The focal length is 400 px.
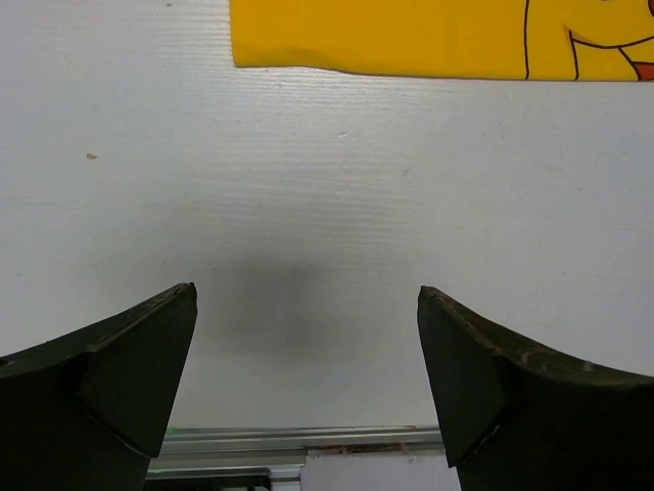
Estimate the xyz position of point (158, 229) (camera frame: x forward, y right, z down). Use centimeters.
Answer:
(26.7, -10.7, -1.3)

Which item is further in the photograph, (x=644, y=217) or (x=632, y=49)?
(x=644, y=217)

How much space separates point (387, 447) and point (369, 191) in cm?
21.6

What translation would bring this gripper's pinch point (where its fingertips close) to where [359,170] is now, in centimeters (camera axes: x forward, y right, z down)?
(11.4, 3.1, -6.8)

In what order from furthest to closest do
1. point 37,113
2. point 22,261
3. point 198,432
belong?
point 198,432
point 22,261
point 37,113

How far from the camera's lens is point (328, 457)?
32.8 centimetres

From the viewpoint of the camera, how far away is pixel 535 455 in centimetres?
6.9

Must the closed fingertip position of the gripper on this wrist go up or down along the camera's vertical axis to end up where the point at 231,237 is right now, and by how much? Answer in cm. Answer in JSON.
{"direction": "up", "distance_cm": 2.5}

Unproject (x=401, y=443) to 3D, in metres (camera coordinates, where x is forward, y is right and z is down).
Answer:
(0.333, 0.068, 0.162)

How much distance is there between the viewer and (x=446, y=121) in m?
0.257

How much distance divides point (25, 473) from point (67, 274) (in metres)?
0.237

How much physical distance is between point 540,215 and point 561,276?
0.174 feet

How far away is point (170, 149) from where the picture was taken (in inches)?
9.91

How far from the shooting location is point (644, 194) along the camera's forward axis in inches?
11.05

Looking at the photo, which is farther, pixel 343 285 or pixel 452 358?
pixel 343 285

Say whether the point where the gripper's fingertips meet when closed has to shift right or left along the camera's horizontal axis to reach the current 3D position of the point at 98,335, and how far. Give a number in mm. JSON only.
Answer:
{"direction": "left", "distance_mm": 47}

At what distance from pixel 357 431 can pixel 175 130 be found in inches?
10.42

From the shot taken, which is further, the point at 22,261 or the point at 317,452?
the point at 317,452

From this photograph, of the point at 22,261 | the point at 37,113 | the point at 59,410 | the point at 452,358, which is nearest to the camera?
the point at 59,410

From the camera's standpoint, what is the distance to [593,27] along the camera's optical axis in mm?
245

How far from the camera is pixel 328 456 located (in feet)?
1.077

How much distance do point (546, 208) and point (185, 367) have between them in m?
0.285

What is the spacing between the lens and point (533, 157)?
0.267 m

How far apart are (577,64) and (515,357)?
0.251 metres

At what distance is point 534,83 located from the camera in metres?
0.253

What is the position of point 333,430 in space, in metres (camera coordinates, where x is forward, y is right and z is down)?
(0.325, 0.012, 0.147)

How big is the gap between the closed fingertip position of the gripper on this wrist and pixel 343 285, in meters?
0.140
